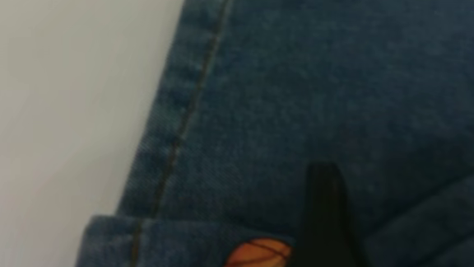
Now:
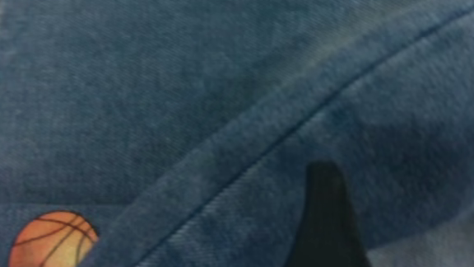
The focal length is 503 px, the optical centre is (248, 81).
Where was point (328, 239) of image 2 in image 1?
on the gripper
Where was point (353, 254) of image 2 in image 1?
on the gripper
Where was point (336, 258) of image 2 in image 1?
on the gripper
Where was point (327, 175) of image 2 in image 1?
on the gripper
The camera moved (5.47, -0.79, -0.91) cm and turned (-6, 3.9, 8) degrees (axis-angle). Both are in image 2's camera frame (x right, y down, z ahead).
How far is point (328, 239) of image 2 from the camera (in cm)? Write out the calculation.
Same point in image 1: it moves with the camera, so can't triangulate
Estimated depth ≈ 9.0 cm
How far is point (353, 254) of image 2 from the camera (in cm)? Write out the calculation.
Same point in image 1: it moves with the camera, so can't triangulate
Estimated depth ≈ 8.6 cm
